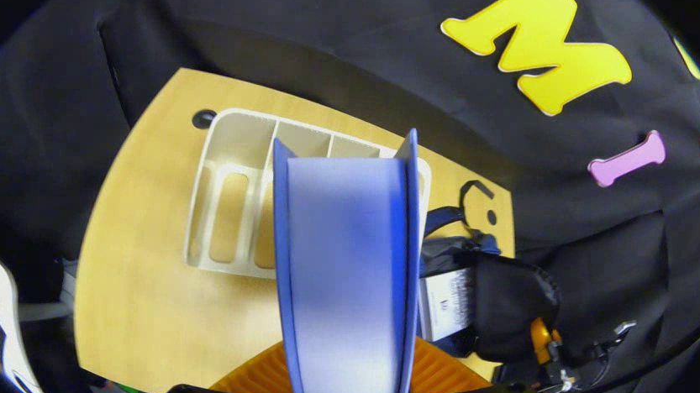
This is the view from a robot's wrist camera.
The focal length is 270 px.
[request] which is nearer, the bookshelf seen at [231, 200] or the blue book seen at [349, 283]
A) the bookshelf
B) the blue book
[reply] B
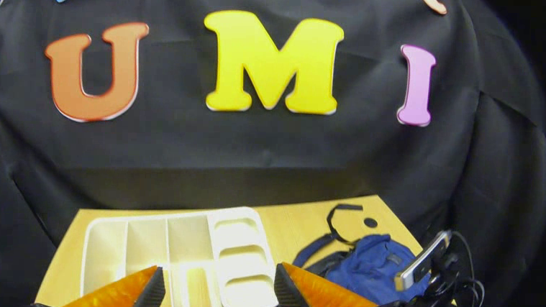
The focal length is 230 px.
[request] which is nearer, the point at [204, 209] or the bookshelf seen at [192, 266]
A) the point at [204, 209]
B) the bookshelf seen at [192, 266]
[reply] B
